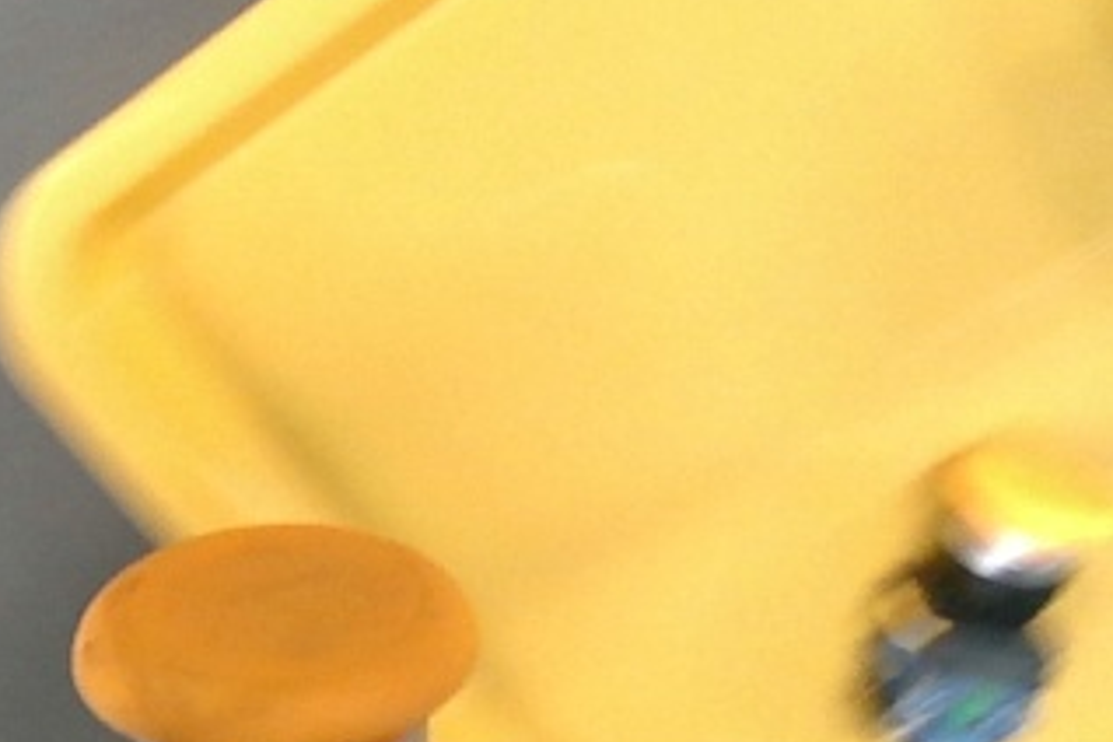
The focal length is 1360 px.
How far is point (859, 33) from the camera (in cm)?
30.4
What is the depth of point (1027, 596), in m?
0.324
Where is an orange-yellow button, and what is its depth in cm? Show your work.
Position in the image: (267, 649)
Endpoints: (75, 654), (474, 654)
Span in the image = 474 − 75 = 399 px
Actual span ≈ 3.9 cm
Distance = focal length × actual span / span in the image = 1360 × 3.9 / 399 = 13.3 cm
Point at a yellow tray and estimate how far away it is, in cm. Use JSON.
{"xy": [845, 96], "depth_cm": 30.9}
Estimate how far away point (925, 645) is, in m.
0.333
